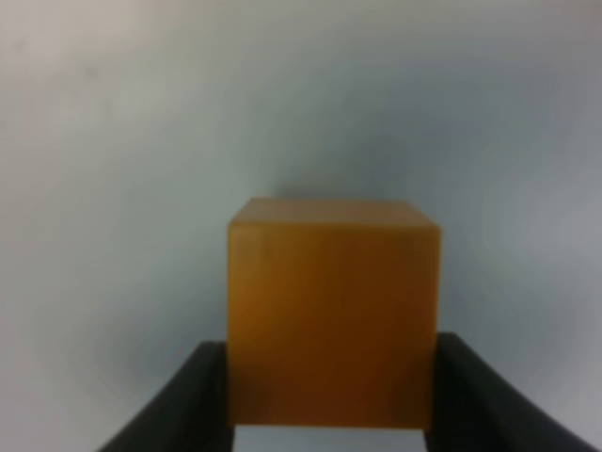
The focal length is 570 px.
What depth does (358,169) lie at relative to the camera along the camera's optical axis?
0.170 metres

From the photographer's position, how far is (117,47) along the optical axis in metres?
0.152

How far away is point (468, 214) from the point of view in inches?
7.09

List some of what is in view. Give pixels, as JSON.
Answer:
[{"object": "orange block", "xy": [334, 310]}]

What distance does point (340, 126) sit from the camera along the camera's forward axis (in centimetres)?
16.5

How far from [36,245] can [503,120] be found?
0.140 m

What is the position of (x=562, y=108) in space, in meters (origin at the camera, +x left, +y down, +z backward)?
(-0.079, -0.036, -0.177)

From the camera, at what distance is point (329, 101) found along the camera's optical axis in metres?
0.162

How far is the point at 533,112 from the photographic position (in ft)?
0.576

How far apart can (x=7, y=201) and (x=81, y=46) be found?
1.78 inches

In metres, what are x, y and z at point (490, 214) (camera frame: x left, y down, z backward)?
(-0.059, -0.004, -0.182)

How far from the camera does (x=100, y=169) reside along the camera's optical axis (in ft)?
0.517

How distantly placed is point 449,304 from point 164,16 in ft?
0.400

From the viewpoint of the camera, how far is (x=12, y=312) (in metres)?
0.161

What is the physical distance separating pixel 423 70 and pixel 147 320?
0.108 meters
